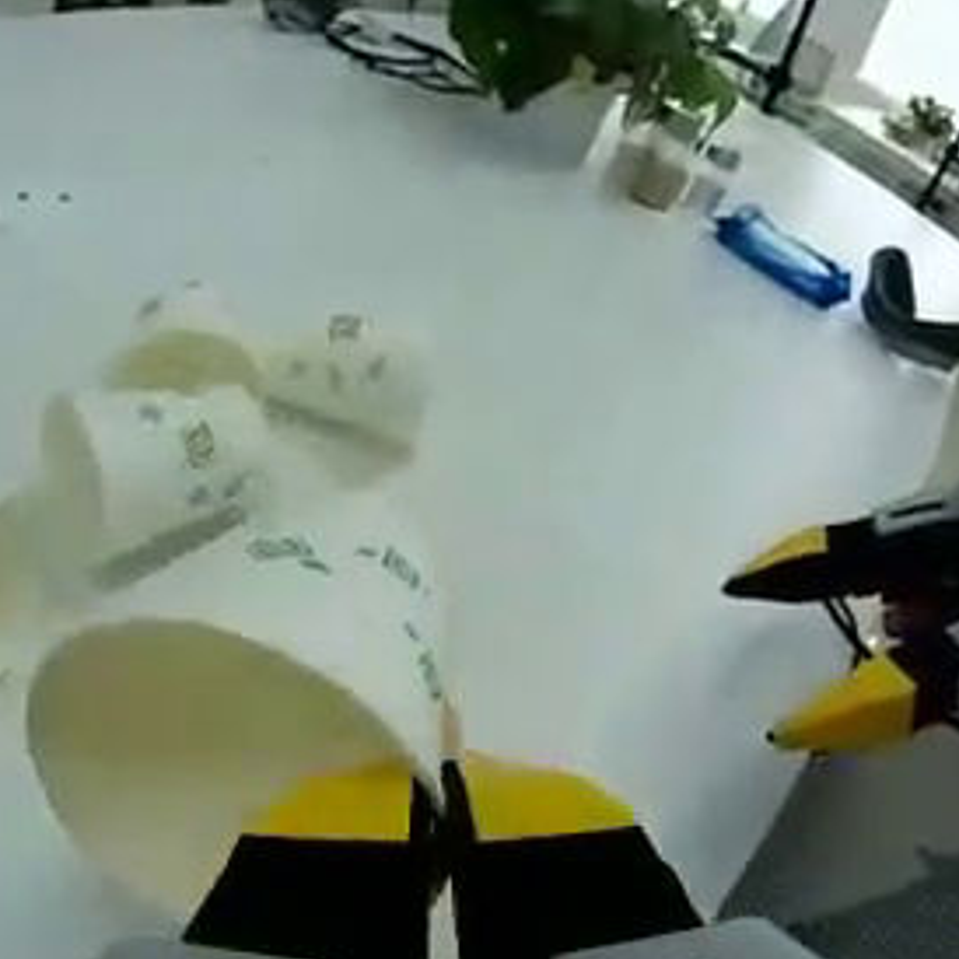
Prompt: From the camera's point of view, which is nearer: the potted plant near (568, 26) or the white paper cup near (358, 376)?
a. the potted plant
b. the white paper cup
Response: b

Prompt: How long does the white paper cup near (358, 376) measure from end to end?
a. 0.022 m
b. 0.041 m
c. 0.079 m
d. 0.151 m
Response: c

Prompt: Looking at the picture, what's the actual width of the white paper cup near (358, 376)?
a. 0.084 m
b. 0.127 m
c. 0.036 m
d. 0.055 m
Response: d

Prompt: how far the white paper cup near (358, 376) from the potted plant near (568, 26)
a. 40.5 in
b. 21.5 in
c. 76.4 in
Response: b

